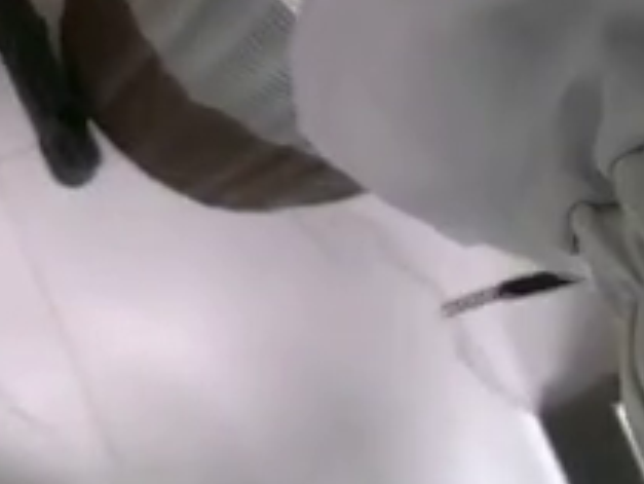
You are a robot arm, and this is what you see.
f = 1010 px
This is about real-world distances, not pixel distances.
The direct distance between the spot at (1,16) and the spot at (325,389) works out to 16.7 inches.
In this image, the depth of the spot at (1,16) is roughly 31.3 inches.
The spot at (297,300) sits 35.7 inches from the camera.
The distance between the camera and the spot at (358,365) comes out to 36.4 inches.
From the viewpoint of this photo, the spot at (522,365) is 40.6 inches away.
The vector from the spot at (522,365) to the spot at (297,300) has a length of 10.1 inches.
